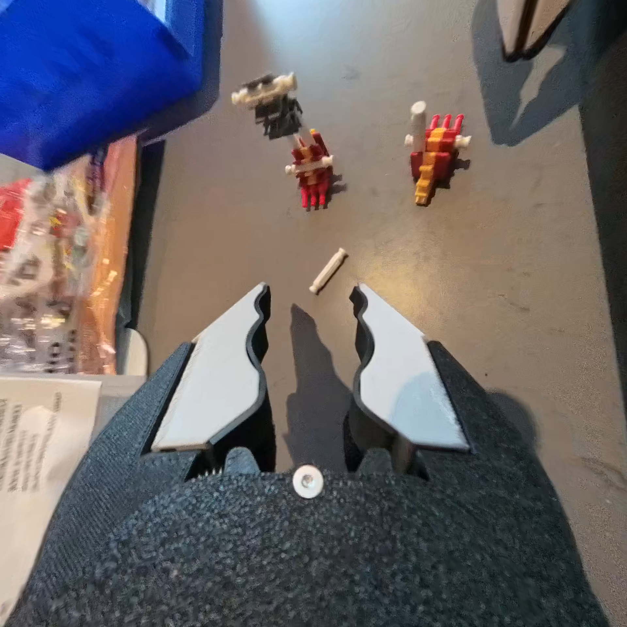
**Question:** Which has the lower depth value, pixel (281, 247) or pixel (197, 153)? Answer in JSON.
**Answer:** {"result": "pixel (281, 247)"}

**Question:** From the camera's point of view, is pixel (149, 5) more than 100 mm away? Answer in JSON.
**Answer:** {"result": true}

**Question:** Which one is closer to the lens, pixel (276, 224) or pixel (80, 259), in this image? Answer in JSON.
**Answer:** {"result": "pixel (276, 224)"}

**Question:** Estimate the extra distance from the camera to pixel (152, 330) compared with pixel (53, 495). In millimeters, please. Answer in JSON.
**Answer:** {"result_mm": 143}

